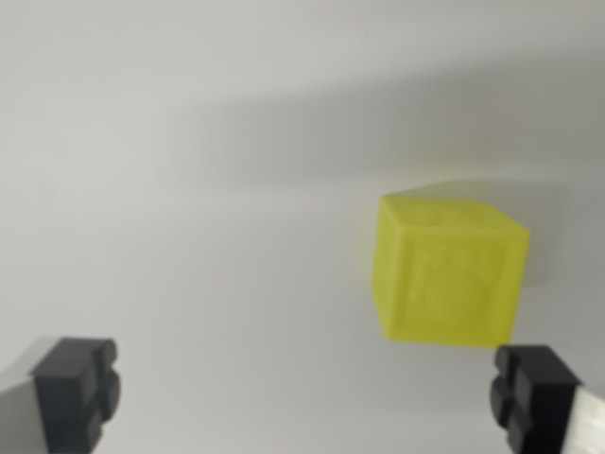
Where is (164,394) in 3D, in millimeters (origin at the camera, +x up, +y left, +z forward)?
(-97, 85, 279)

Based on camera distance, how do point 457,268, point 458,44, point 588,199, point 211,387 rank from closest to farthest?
1. point 457,268
2. point 458,44
3. point 588,199
4. point 211,387

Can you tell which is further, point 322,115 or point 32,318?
point 32,318

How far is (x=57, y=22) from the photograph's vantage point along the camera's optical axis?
0.222m

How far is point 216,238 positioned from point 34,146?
0.326ft

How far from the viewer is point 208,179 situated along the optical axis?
0.243 metres

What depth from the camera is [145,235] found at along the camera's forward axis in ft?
0.826

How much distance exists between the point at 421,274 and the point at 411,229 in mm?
20

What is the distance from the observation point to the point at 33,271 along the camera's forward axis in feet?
0.843

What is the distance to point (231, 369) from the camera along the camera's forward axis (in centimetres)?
27.5

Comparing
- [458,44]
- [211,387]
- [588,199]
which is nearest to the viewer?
[458,44]

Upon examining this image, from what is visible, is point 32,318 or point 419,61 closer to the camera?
point 419,61

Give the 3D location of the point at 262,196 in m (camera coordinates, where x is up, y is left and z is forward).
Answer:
(0.017, 0.024, 0.246)

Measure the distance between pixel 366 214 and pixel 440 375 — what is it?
0.106 m

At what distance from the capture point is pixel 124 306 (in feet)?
0.864

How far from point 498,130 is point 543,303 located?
99mm

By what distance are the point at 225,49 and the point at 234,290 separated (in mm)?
123

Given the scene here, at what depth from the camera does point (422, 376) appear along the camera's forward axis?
0.908ft

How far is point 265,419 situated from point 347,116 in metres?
0.181

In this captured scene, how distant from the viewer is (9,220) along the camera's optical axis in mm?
249

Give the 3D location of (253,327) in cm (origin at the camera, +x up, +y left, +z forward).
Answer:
(-5.5, 3.1, 26.7)

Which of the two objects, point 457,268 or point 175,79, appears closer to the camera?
point 457,268

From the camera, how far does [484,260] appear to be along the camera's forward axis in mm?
200
